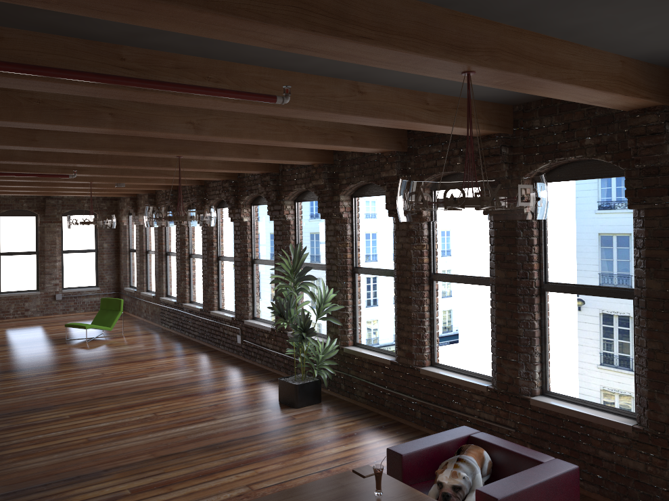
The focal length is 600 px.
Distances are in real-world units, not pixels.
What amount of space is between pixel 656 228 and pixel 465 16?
2531mm

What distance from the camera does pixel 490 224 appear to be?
233 inches

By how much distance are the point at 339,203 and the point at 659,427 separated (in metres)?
4.50

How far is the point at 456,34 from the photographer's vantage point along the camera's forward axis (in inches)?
119

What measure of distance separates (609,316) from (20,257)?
14.8m

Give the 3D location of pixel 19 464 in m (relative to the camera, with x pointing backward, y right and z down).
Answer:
(-5.98, -3.09, 2.10)

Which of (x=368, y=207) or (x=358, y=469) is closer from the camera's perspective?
(x=358, y=469)

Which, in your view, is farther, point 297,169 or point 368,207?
point 297,169

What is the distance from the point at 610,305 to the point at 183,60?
12.8 ft

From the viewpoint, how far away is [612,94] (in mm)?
3862

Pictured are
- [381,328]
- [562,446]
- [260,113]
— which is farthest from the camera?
[381,328]

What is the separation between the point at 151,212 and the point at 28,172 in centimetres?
311

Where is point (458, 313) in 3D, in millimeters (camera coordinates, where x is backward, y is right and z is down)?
(-6489, 1339, 675)

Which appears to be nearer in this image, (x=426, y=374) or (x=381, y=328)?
(x=426, y=374)

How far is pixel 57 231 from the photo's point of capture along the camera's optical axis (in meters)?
15.9

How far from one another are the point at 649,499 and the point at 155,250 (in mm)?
11737

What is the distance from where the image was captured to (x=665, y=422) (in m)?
4.57

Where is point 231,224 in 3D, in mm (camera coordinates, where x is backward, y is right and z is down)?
(-11154, -1917, -494)

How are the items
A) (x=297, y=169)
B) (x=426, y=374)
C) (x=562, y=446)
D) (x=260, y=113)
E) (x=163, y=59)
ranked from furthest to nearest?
(x=297, y=169)
(x=426, y=374)
(x=562, y=446)
(x=260, y=113)
(x=163, y=59)

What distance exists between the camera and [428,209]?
2989mm

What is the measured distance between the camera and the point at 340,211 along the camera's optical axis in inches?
310

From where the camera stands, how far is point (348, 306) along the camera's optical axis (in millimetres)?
8003

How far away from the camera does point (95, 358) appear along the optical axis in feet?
35.2
